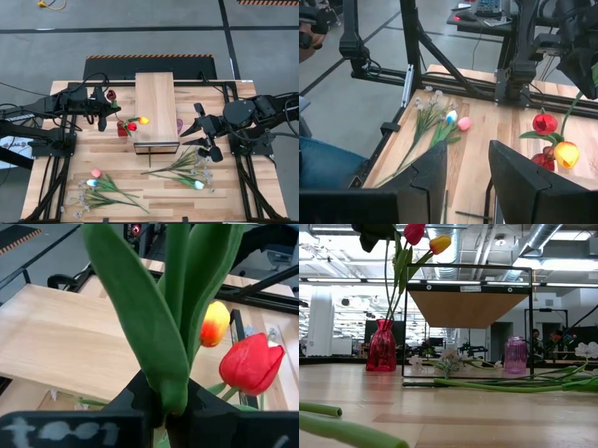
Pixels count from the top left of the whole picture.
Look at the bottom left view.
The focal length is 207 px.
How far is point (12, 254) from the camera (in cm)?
247.2
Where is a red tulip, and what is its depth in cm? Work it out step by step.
Position in the image: (251, 365)
Endpoints: (236, 386), (268, 342)
Apparent span = √((268 − 236)² + (386 − 342)²) = 54 px
Physical span ≈ 3.9 cm
Depth = focal length × physical span ÷ apparent span = 207 × 3.9 ÷ 54 = 14.9 cm
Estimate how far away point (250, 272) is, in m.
2.493
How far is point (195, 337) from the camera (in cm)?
8.0
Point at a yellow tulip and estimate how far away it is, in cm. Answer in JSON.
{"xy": [214, 323], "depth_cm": 18.1}
